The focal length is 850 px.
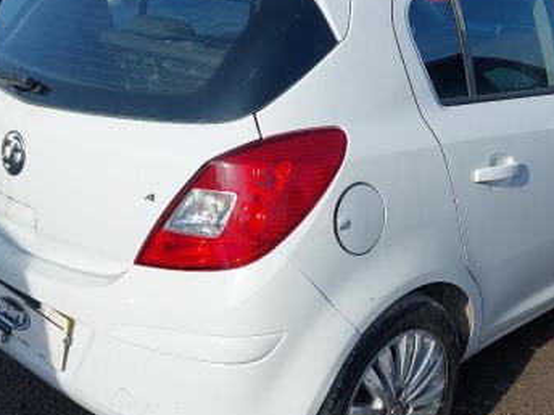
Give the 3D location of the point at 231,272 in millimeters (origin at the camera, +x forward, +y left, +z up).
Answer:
(2028, 108, -154)

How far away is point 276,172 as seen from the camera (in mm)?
2045

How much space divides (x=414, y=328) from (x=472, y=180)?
47 cm

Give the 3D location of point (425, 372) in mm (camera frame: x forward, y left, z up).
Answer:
(2584, -454, -503)

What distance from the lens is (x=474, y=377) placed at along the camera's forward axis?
3.37 m

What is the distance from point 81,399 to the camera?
2.31 m

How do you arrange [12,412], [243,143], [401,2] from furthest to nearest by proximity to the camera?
1. [12,412]
2. [401,2]
3. [243,143]

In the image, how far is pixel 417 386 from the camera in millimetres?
2568

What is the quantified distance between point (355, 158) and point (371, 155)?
0.06m

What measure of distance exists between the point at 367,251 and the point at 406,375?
1.69 feet

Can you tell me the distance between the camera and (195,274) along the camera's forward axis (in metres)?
2.05

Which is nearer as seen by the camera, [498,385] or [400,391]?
[400,391]

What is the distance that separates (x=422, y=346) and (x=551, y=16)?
1.35 meters

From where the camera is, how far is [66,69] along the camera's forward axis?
95.7 inches

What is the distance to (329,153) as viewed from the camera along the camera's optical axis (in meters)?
2.12

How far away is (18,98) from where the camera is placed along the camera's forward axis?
2456 millimetres

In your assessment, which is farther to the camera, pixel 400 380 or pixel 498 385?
pixel 498 385

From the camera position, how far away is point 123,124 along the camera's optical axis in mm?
2169

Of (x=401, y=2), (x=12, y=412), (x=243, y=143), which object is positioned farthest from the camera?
(x=12, y=412)

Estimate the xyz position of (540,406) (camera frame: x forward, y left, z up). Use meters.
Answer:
(3.20, -1.00, -0.76)

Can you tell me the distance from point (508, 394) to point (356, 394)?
114 cm

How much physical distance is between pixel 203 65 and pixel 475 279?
1095mm

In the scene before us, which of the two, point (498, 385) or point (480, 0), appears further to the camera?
point (498, 385)
